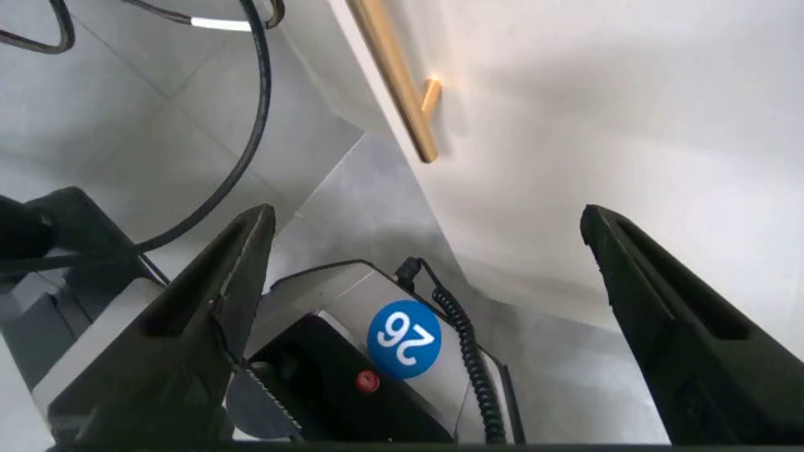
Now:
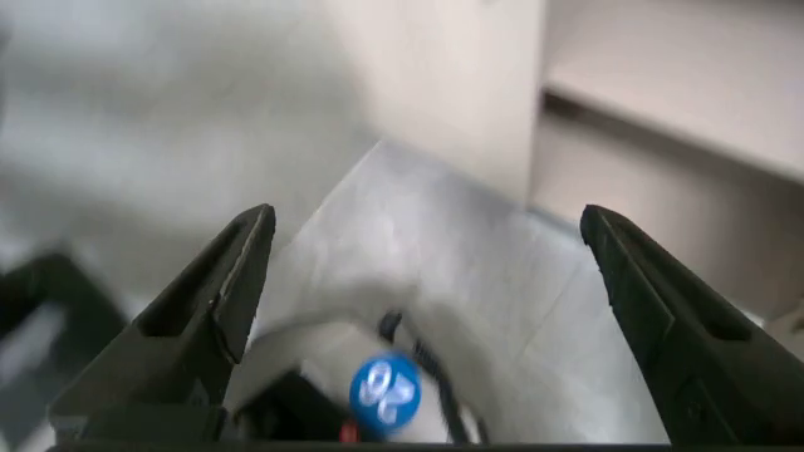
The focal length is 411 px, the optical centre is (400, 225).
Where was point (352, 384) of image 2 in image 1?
[370, 328]
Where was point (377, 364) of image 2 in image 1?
[395, 309]
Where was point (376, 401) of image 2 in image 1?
[394, 344]
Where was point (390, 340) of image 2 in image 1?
[410, 284]
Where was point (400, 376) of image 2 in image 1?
[417, 320]
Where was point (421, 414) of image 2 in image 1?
[439, 358]
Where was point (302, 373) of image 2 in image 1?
[319, 315]
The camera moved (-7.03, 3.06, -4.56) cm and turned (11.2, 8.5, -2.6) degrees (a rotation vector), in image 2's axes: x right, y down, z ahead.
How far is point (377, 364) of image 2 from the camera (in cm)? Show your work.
In image 1: (395, 309)
Lens distortion: small
Corrected for the turn = (395, 309) rotated by (-11.2, -8.5, 2.6) degrees = (325, 398)
Shift in x = 325 − 377 = -52 px
Pixels from centre = 325 − 400 = -75 px
Depth = (focal length × move right − pixels from centre × move ahead) ÷ shift = (411 × (-7.03) − (-75) × (-4.56)) ÷ (-52) = (-2889.33 − 342) ÷ (-52) = -3231.33 ÷ (-52) = 62.1 cm
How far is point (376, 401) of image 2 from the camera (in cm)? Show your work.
In image 1: (394, 344)
Lens distortion: small
Corrected for the turn = (394, 344) rotated by (-11.2, -8.5, 2.6) degrees = (321, 438)
Shift in x = 321 − 376 = -55 px
Pixels from centre = 321 − 400 = -79 px
Depth = (focal length × move right − pixels from centre × move ahead) ÷ shift = (411 × (-7.03) − (-79) × (-4.56)) ÷ (-55) = (-2889.33 − 360.24) ÷ (-55) = -3249.57 ÷ (-55) = 59.1 cm
